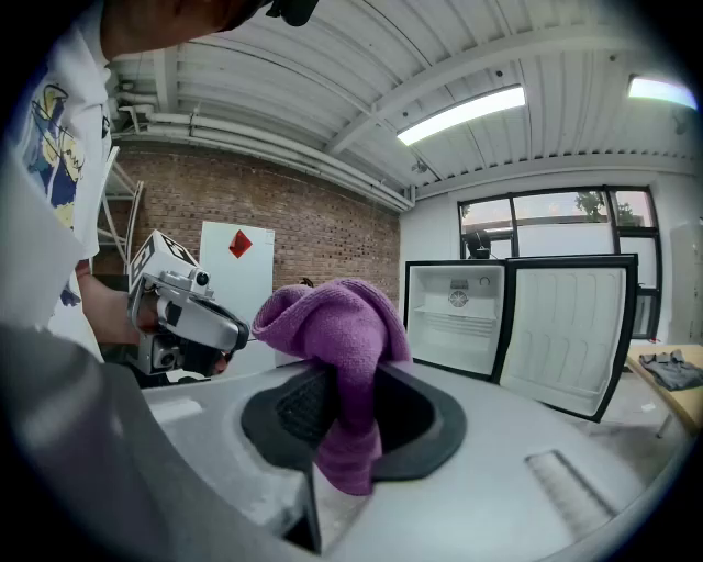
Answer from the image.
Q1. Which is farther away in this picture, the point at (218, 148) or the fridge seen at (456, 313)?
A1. the point at (218, 148)

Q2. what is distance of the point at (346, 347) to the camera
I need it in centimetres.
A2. around 8.9 centimetres

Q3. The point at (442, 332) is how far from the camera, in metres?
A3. around 0.766 metres

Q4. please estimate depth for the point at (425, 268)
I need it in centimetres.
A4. around 71.8 centimetres

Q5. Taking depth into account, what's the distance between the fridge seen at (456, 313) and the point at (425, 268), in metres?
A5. around 0.267 metres

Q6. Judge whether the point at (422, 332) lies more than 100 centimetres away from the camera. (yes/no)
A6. no

